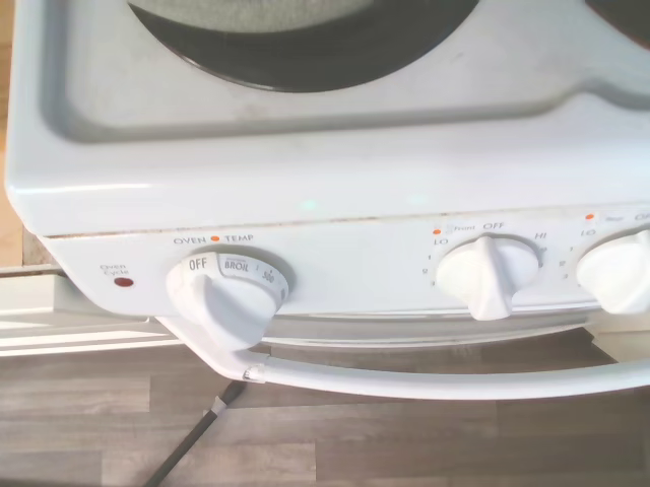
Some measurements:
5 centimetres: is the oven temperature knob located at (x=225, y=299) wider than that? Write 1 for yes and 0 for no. 0
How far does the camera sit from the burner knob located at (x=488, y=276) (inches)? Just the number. 11.4
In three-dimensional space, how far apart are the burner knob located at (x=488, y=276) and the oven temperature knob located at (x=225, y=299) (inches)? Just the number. 4.9
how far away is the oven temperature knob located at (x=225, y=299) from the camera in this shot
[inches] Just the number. 11.5
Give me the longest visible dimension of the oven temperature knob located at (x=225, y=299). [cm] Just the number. 5.4
